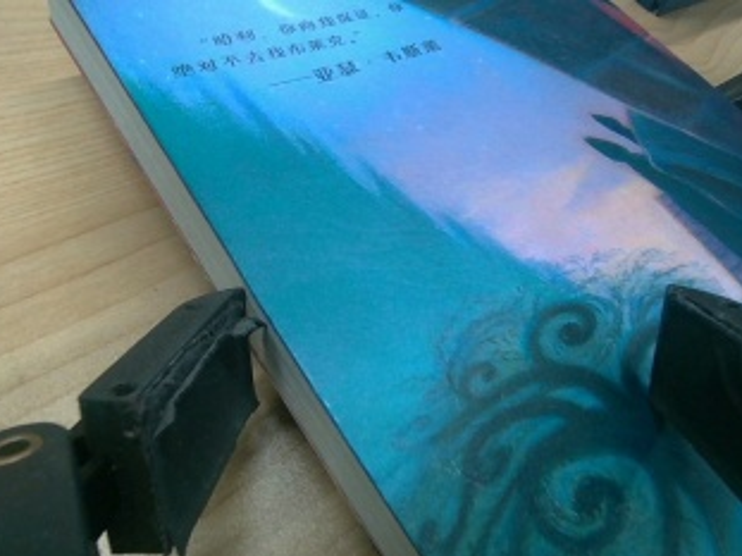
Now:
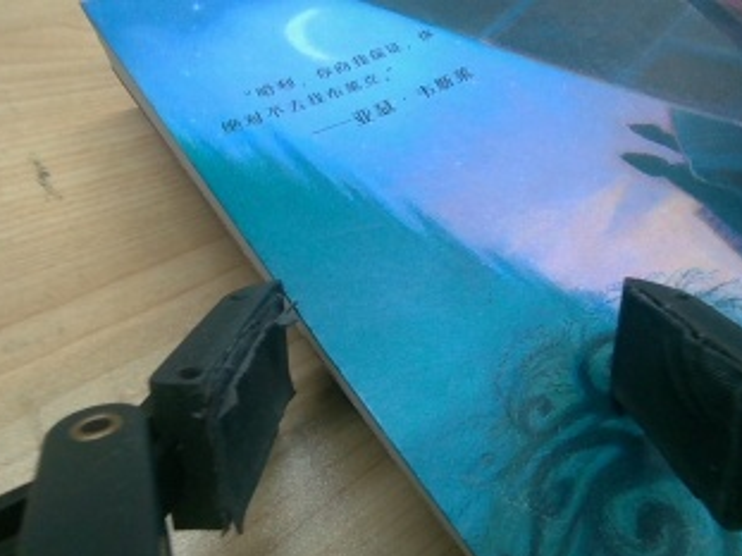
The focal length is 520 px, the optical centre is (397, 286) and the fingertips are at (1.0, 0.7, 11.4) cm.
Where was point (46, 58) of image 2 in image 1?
out of view
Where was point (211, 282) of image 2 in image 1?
[132, 255]
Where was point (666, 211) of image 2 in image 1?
[628, 193]
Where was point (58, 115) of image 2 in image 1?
out of view
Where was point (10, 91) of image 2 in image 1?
out of view
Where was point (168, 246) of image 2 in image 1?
[85, 219]
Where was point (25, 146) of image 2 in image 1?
out of view
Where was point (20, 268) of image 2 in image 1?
out of view
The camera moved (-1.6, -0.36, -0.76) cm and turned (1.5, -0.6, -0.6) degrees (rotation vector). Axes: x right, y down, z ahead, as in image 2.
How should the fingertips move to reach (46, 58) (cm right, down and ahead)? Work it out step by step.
Match in image 1: out of view, so can't triangulate
Depth ≈ 16.6 cm
Right of the camera ≈ -11.3 cm
Down from the camera ≈ -7.4 cm
From the fingertips = (right, down, depth) - fingertips = (-11.3, -7.4, 16.6) - (1.0, 0.7, 11.4) = (-12.3, -8.1, 5.2) cm
Between the fingers? no
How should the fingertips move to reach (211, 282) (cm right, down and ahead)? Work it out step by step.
Match in image 1: (132, 255)
Lens distortion: small
With the camera's turn undone = (132, 255) rotated by (-1.5, 0.6, 0.6) degrees = (139, 266)
Shift in x = 139 - 211 = -72 px
Pixels from centre = 139 - 397 = -258 px
Depth = (focal length · move right - pixels from centre · move ahead) / shift = (520 · (-1.6) - (-258) · (-0.76)) / (-72) = (-832 - 196.08) / (-72) = -1028.08 / (-72) = 14.3 cm
Right of the camera = (x - centre x) · depth / focal length = (211 - 397) · 14.3 / 520 = -5.1 cm
Down from the camera = (y - centre y) · depth / focal length = (282 - 286) · 14.3 / 520 = -0.1 cm
From the fingertips = (right, down, depth) - fingertips = (-5.1, -0.1, 14.3) - (1.0, 0.7, 11.4) = (-6.1, -0.8, 2.9) cm
Between the fingers? no
